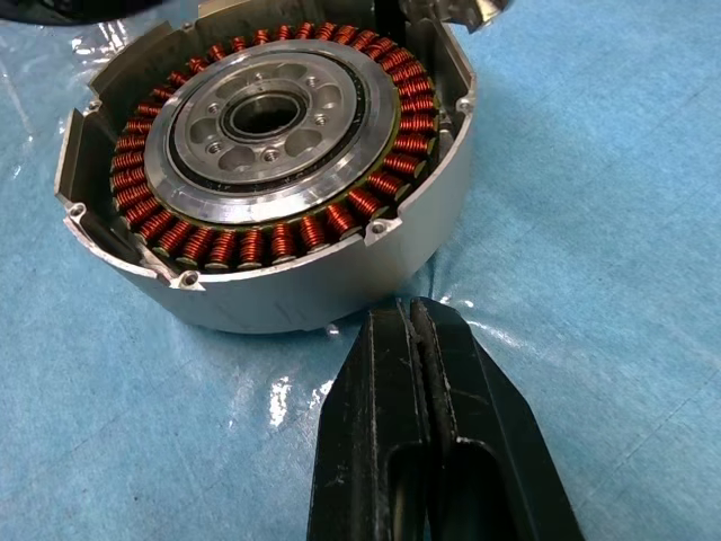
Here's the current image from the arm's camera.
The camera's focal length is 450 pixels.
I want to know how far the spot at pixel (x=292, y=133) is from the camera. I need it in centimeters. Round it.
The spot at pixel (x=292, y=133) sits about 10 cm away.

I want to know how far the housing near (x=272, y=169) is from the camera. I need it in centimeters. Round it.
The housing near (x=272, y=169) sits about 10 cm away.

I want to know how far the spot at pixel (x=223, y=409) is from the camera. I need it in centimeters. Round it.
The spot at pixel (x=223, y=409) sits about 10 cm away.

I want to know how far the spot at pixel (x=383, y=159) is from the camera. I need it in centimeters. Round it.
The spot at pixel (x=383, y=159) sits about 10 cm away.

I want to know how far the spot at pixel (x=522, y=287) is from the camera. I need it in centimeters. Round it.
The spot at pixel (x=522, y=287) sits about 10 cm away.

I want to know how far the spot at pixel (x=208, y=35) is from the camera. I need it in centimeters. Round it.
The spot at pixel (x=208, y=35) sits about 12 cm away.

